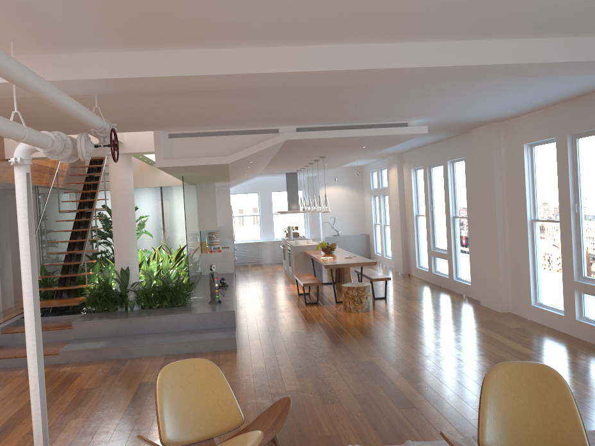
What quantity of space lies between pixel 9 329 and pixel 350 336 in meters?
4.43

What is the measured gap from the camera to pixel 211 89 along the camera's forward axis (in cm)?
466

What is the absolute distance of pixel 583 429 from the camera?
3.02 metres

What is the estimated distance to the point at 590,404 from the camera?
4.57 metres

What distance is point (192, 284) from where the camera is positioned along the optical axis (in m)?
8.57

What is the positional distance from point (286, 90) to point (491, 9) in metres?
1.97

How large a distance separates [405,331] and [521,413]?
418cm

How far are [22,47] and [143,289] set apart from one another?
16.3ft

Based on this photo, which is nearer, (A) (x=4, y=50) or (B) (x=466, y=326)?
(A) (x=4, y=50)

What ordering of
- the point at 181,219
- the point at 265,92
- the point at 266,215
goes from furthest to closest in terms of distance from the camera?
the point at 266,215, the point at 181,219, the point at 265,92

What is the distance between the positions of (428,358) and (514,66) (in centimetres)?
323

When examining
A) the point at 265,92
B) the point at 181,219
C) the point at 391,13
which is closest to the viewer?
the point at 391,13

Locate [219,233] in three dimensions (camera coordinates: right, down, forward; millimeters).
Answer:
(-1968, 256, 14214)

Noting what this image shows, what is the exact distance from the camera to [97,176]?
10.6 meters

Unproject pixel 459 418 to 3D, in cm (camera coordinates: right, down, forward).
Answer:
(124, 151, 441)

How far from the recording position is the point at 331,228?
16611mm

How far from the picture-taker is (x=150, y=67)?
375 cm

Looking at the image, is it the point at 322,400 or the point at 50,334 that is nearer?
the point at 322,400

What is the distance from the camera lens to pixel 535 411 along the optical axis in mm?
3170

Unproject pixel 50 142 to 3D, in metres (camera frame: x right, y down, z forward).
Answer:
(-1.69, -0.55, 3.85)

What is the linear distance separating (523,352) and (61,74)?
5.21m

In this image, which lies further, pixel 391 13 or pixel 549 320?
pixel 549 320

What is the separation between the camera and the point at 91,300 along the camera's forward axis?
7.90 metres
